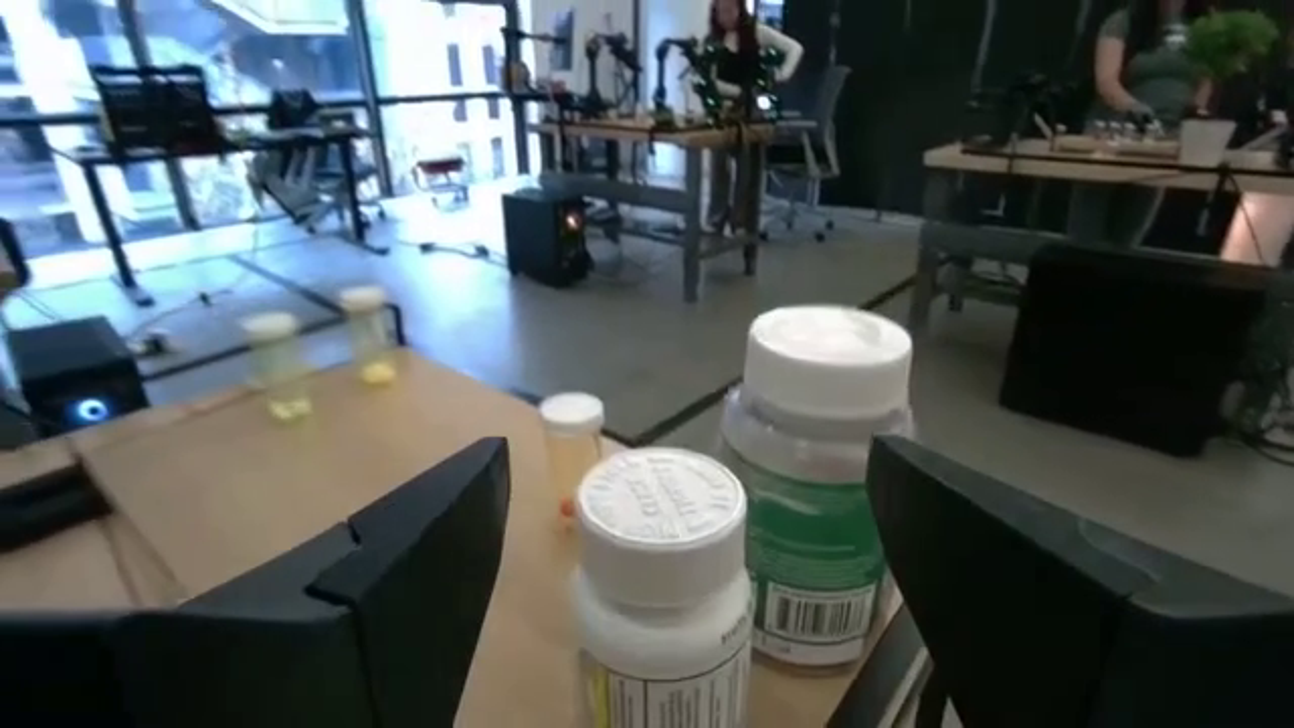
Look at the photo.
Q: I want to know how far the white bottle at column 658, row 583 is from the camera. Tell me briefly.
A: It's 0.145 meters away.
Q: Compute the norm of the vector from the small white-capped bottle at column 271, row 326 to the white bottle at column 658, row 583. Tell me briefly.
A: Best guess: 0.317 meters.
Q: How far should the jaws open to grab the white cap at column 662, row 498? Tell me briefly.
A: 0.037 meters
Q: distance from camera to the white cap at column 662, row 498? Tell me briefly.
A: It's roughly 0.156 meters from the lens.
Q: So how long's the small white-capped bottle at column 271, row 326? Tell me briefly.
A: Somewhere around 0.063 meters.
